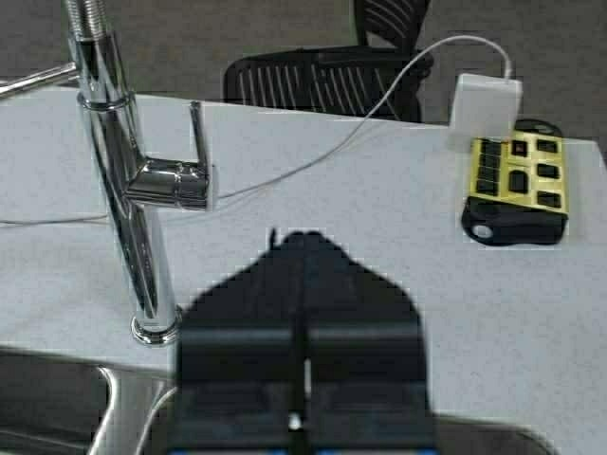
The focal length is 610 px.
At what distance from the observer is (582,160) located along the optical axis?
826 millimetres

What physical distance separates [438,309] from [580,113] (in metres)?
2.217

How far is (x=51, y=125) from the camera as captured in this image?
2.752ft

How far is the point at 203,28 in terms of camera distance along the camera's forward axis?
2.835 metres

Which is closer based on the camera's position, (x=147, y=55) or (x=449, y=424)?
(x=449, y=424)

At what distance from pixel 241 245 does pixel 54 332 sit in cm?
20.6

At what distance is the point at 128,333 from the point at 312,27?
250.3cm

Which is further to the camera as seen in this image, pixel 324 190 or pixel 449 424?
pixel 324 190

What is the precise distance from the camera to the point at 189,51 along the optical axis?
8.705ft

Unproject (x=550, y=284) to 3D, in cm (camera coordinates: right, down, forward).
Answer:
(23.5, 7.7, 64.7)

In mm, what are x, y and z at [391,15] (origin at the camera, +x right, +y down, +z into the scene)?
(141, -453, 1392)

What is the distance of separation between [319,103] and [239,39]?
143.5cm

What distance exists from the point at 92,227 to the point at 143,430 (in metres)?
0.260

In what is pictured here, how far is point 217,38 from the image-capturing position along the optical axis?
108.76 inches

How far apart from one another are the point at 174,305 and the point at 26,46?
2.411 m

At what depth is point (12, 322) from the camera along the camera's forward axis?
22.96 inches

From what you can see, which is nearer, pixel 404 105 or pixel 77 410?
pixel 77 410

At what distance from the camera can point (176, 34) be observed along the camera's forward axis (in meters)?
2.778

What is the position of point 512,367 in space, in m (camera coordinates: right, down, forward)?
(0.171, 0.145, 0.567)

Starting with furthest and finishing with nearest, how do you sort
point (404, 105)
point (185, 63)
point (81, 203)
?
point (185, 63)
point (404, 105)
point (81, 203)

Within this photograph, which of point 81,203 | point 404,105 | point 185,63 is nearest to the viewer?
point 81,203

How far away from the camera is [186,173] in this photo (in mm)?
454

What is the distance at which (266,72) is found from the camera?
1.597 m
